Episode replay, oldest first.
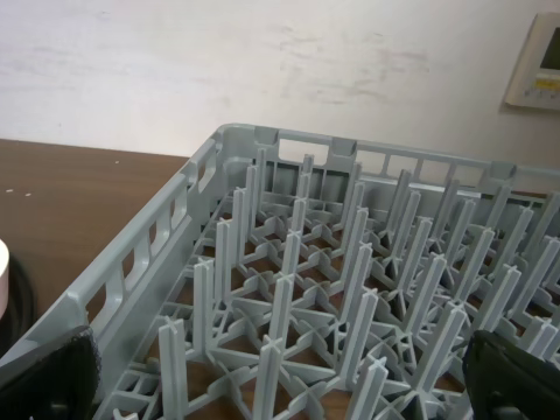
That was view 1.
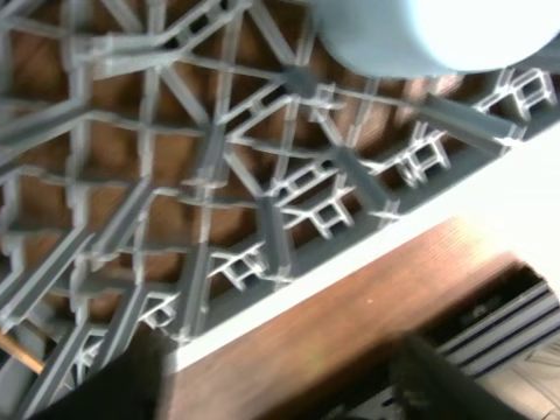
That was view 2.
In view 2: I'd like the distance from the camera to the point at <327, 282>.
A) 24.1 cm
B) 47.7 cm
A)
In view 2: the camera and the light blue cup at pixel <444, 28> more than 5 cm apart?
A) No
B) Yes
B)
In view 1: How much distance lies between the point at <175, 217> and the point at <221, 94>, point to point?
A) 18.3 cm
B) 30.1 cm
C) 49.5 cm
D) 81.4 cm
B)
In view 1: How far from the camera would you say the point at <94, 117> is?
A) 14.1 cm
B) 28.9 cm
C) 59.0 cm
C)
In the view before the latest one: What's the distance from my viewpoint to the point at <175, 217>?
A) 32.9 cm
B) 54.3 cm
A)
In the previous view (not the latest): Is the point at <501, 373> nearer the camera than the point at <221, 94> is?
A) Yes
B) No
A)
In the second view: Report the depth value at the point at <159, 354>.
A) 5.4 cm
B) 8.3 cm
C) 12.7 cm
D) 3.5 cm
B)
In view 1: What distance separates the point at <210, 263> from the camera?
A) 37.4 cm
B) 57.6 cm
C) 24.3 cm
C)
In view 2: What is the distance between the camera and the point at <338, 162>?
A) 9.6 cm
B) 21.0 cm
B)
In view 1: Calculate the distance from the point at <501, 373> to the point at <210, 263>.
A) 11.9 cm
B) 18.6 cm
B)
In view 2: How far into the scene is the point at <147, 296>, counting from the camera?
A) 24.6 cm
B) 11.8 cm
A)
